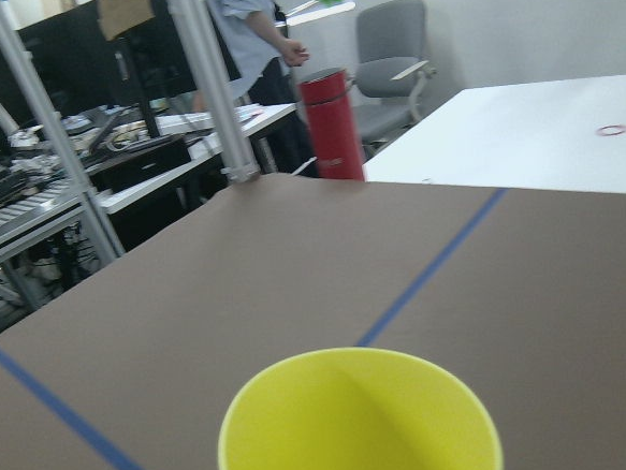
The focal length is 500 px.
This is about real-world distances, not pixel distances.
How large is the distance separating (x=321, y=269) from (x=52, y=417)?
25.9cm

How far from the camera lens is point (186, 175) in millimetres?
1321

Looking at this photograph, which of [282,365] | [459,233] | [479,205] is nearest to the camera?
[282,365]

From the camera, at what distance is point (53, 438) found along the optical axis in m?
0.380

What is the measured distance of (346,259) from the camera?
0.481 m

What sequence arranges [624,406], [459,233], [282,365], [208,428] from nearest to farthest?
[282,365] → [624,406] → [208,428] → [459,233]

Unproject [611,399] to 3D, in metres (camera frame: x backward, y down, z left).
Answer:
(-0.266, 0.090, -0.162)

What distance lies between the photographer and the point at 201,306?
48.6cm

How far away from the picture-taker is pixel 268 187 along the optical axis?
2.411 feet

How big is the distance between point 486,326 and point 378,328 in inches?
3.09

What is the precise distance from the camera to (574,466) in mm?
241

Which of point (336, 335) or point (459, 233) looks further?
point (459, 233)

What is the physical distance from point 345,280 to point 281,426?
291mm

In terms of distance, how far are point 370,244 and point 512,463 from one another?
0.871ft

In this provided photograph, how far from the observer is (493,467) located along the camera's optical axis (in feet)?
0.427

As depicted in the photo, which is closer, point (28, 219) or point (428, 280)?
point (428, 280)

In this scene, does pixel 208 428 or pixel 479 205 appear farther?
pixel 479 205

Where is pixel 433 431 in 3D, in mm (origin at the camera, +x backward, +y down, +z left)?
(-158, 63, -39)

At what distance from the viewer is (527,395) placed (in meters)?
0.286

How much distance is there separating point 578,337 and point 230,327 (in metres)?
0.273

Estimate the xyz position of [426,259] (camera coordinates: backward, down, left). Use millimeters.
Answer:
(-439, 21, -101)

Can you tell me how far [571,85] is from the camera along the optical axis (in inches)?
37.91

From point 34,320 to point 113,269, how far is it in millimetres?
104
